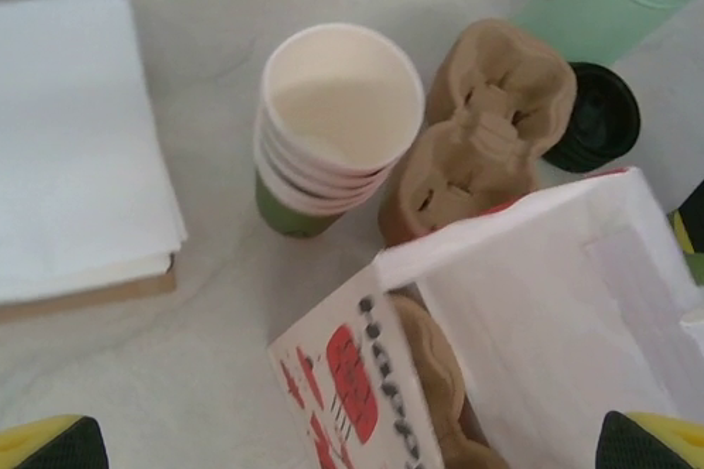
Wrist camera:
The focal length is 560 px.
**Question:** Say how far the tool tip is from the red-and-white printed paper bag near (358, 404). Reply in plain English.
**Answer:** About 13.8 centimetres straight-line.

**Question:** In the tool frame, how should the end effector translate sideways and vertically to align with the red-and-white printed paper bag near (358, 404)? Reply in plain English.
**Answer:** Move 0.4 centimetres to the right and 9.0 centimetres down.

